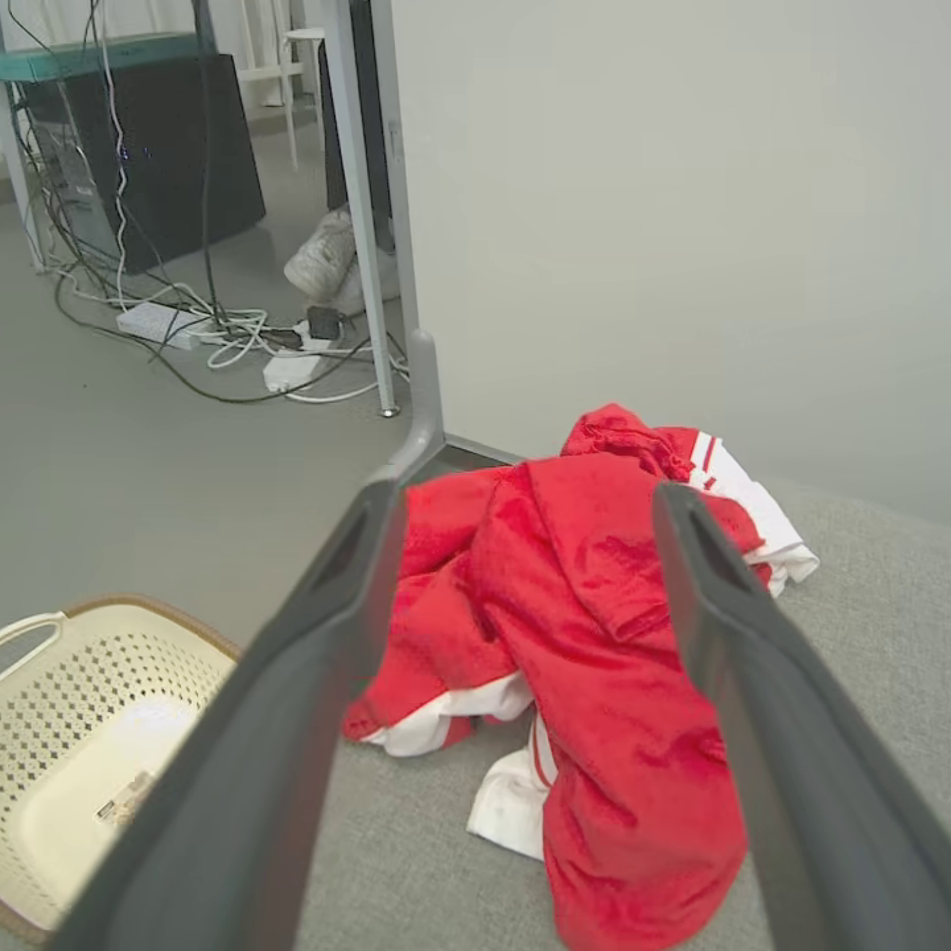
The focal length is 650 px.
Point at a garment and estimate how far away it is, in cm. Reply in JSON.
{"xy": [610, 661], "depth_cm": 26.0}
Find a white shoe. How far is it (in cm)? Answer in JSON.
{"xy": [325, 259], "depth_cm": 140.8}
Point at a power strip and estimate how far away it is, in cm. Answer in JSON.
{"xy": [291, 373], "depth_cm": 130.4}
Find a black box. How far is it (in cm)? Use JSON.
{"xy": [149, 145], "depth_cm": 169.2}
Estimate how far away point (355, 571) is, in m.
0.083
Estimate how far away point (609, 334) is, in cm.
79.8
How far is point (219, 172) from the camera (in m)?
1.909
